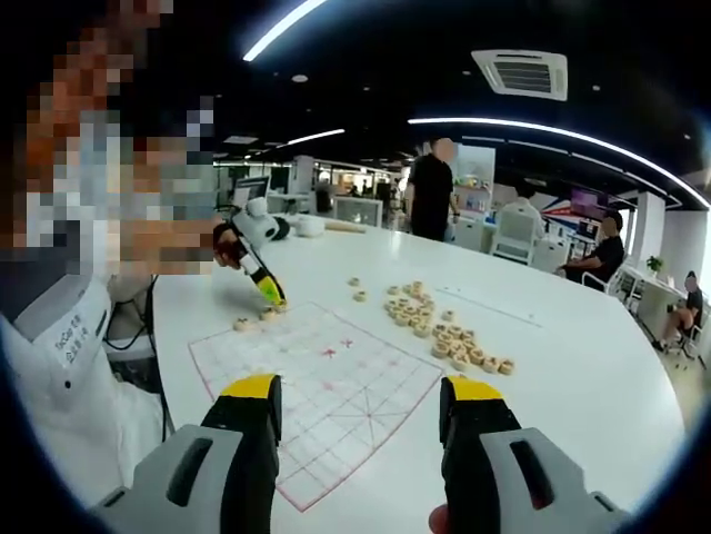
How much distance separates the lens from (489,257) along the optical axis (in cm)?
93.1

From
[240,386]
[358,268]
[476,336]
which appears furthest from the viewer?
[358,268]

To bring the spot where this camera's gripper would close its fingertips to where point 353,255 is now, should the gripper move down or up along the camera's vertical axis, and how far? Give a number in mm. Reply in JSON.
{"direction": "up", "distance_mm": 100}

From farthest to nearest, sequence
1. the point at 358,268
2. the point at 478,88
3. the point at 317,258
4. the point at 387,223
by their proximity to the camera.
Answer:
the point at 387,223, the point at 478,88, the point at 317,258, the point at 358,268

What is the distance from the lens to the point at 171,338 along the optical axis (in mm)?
271

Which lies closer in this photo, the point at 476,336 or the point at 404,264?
the point at 476,336

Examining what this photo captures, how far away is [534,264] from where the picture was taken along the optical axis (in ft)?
7.112

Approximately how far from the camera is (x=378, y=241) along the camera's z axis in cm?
100.8

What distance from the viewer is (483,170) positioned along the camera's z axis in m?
3.478

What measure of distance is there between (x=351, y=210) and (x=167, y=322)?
184.5cm

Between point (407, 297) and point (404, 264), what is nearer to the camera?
point (407, 297)

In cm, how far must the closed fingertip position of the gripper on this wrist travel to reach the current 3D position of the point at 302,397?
15.6

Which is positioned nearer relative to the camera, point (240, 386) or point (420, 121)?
point (240, 386)

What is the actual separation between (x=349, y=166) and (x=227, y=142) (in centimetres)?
319.4

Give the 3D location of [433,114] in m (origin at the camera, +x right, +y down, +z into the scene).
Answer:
(1.298, -2.738, 3.343)

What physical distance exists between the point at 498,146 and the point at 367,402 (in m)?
5.884

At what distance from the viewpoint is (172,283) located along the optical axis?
0.447 metres

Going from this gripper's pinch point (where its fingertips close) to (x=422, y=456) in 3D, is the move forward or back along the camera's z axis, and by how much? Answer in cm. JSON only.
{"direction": "forward", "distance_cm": 3.5}

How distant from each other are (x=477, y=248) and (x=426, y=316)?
300.7 cm

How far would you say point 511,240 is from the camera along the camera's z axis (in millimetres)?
2182

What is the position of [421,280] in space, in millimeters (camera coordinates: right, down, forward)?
(162, 33, 608)

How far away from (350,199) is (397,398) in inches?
75.77

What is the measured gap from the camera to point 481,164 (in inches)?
137.42

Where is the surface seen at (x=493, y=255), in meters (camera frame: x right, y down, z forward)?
(1.531, -0.152, 2.378)

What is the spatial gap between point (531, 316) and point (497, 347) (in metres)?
0.199

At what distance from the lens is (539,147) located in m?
3.495

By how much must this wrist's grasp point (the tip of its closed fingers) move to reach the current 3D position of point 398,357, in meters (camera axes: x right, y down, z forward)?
(0.042, 0.071, 0.184)
